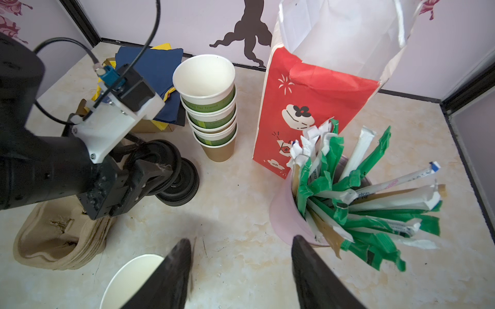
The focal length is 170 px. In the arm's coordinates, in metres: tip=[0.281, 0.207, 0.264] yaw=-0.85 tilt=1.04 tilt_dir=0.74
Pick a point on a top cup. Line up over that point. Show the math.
Top cup: pixel (203, 76)
Where the gripper would land: (242, 258)
Offset right in the picture ≈ -0.056 m
Offset up in the picture ≈ 0.225 m
Picture right, in the arm's axes = (cos(yaw), sin(yaw)) = (cos(-0.85), sin(-0.85)) = (0.660, -0.751)
Picture up, in the arm's axes = (-sin(yaw), cos(yaw)) = (0.751, 0.660)
Move = offset right × picture right + offset up × picture up = -0.056 × (0.660, -0.751) + 0.225 × (0.751, 0.660) = (0.132, 0.191) m
Target = tip + move = (0.281, 0.207) + (0.132, 0.191) = (0.413, 0.398) m
Length of the move = √(0.132² + 0.191²) = 0.232 m
Lined up to begin with (within 0.02 m)? 0.232 ≥ 0.02, so no
